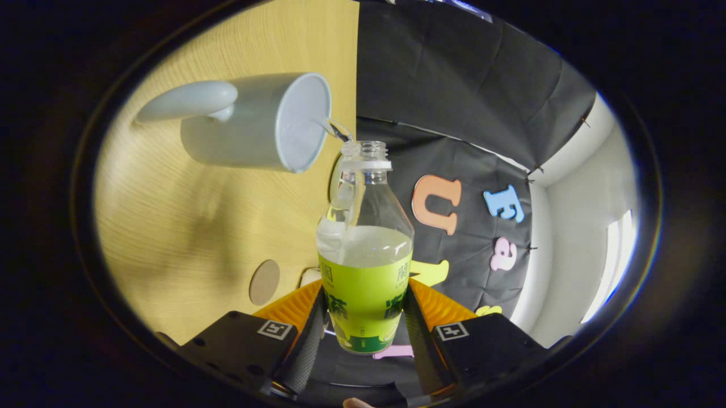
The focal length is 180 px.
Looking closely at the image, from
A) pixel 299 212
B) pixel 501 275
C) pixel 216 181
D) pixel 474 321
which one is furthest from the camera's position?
pixel 501 275

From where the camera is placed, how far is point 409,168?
2.941 feet

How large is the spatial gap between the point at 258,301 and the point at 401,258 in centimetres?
36.2

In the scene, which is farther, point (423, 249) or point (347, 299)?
point (423, 249)

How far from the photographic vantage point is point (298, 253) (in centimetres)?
51.7

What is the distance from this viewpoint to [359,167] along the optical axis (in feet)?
0.325

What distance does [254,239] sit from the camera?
0.248 m

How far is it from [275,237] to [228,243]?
164 millimetres

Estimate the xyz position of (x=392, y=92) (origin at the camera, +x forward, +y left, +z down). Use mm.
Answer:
(763, -129, -696)

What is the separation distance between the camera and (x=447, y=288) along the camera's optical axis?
777 millimetres

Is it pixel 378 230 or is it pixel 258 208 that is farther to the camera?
pixel 258 208

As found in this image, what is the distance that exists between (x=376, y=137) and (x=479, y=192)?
70.0 centimetres

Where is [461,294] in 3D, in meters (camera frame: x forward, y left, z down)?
(0.772, -0.496, 0.528)

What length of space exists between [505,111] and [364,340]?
1.246 m

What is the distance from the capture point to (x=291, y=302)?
93mm

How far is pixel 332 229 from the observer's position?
0.319 ft

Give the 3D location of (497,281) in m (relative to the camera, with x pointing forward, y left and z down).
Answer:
(0.803, -0.786, 0.515)

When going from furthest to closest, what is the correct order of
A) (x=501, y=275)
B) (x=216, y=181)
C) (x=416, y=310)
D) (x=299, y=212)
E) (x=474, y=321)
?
(x=501, y=275)
(x=299, y=212)
(x=216, y=181)
(x=416, y=310)
(x=474, y=321)

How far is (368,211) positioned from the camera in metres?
0.096

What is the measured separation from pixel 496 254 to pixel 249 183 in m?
1.172

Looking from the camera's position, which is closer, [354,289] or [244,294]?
[354,289]

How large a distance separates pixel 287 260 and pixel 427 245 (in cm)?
63.5

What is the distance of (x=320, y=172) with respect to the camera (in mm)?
522
